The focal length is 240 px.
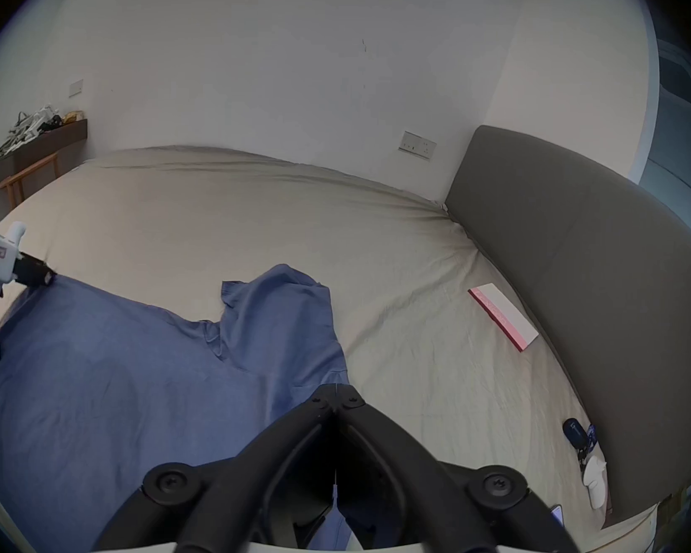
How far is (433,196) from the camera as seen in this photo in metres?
1.203

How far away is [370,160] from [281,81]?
1.883 ft

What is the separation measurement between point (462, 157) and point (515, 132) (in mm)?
385

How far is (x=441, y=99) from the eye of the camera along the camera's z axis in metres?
0.878

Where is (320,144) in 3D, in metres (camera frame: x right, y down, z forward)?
(-0.115, -0.629, 1.016)

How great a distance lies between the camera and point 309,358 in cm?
29.5

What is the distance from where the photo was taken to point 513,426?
28.0 centimetres

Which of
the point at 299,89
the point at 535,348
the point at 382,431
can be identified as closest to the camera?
the point at 382,431

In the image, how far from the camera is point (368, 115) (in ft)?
3.084

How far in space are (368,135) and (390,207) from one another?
1.402 feet

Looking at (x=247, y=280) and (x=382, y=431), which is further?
(x=247, y=280)

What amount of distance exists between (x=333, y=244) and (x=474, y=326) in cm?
36.5

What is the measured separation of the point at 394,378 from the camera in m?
0.313

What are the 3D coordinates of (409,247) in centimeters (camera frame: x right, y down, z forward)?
(18.0, -8.4, 65.5)

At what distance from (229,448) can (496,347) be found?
50.5cm

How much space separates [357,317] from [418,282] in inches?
8.06

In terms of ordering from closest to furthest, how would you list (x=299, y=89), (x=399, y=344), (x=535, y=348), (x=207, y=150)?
(x=399, y=344)
(x=535, y=348)
(x=299, y=89)
(x=207, y=150)

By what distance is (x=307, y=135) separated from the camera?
983mm

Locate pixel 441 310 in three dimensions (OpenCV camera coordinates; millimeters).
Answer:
(202, 70, 468)

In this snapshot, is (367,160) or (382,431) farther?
(367,160)

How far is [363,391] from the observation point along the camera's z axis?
28.5 cm

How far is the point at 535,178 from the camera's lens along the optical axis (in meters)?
0.590
